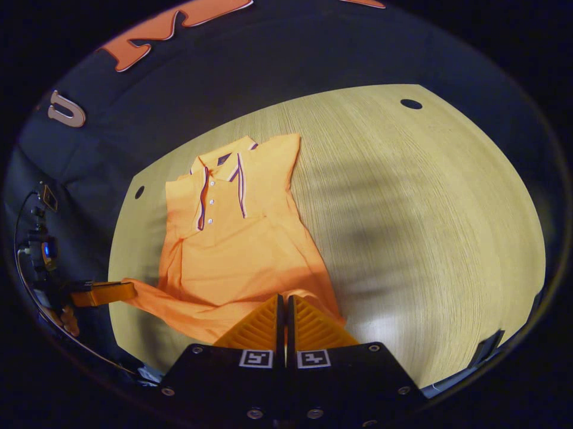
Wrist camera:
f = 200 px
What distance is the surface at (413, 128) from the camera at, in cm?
26.7

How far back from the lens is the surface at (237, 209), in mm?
295

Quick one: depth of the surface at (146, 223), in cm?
38.1

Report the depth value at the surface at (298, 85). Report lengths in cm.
38.3

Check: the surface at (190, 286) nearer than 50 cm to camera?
yes

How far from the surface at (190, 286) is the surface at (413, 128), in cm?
49.9

